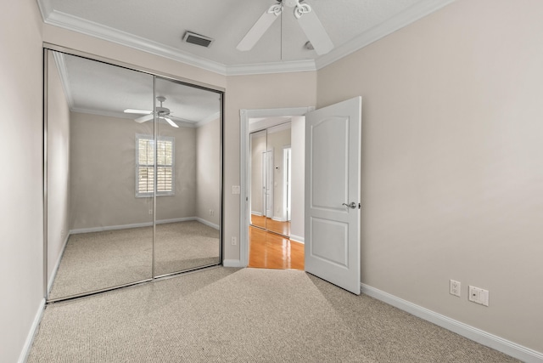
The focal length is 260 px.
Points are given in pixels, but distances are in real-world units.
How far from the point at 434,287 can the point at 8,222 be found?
305 cm

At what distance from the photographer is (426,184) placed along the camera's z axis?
2262mm

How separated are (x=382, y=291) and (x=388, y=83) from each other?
207cm

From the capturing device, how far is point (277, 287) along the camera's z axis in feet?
9.37

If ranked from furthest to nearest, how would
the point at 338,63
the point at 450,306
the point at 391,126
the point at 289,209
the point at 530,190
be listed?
the point at 289,209 > the point at 338,63 > the point at 391,126 > the point at 450,306 > the point at 530,190

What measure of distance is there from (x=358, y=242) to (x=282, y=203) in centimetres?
292

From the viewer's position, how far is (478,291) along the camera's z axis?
1950mm

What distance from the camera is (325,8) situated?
230 cm

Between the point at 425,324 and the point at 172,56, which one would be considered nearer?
the point at 425,324

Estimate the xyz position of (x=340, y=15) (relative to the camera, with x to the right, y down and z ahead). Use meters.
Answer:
(0.65, -1.54, 2.40)

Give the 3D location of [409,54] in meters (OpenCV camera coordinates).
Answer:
(1.28, -1.17, 2.38)

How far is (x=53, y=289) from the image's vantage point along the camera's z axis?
251cm

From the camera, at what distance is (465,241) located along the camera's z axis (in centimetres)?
202

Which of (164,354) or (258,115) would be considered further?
(258,115)

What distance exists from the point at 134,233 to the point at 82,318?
0.94m

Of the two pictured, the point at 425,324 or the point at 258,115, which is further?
the point at 258,115

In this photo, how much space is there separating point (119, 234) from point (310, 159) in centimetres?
238

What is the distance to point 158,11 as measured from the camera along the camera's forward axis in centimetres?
234

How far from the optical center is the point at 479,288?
1944 mm

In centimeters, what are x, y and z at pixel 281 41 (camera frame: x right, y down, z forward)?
(11, -155, 284)

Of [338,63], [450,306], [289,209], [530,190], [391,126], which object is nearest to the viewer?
[530,190]

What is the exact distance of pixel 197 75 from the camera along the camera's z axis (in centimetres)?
328

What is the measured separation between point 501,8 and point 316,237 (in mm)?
2604
